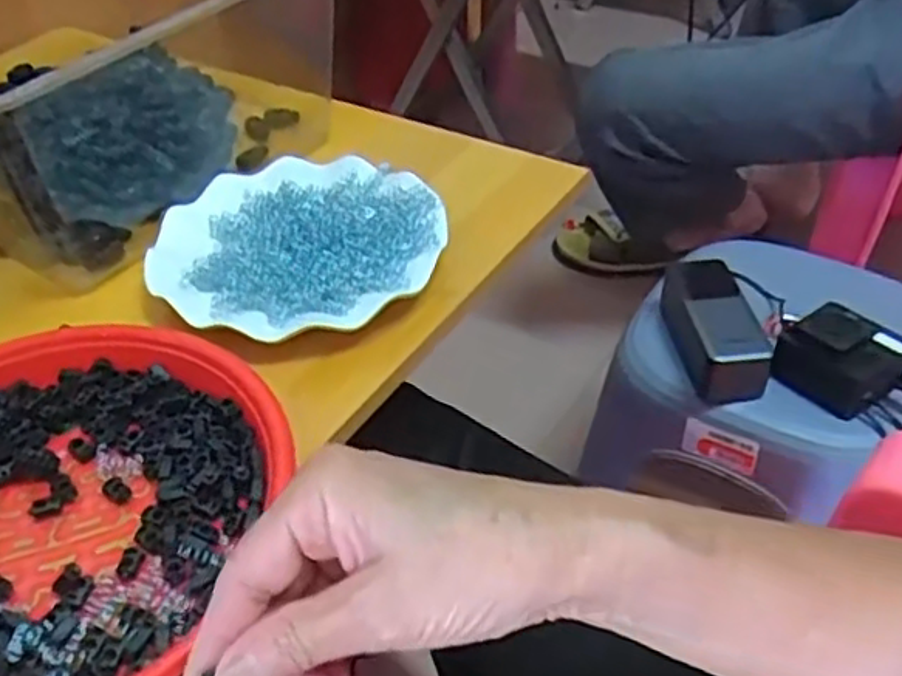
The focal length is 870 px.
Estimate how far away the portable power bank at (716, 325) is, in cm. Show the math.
Opposite edges: (682, 260), (749, 401)
Real size: about 13.4 cm
Apparent size = sqrt((749 - 682)^2 + (401 - 260)^2) = 156 px
Distance = focal length * real size / apparent size = 870 * 13.4 / 156 = 74.7 cm
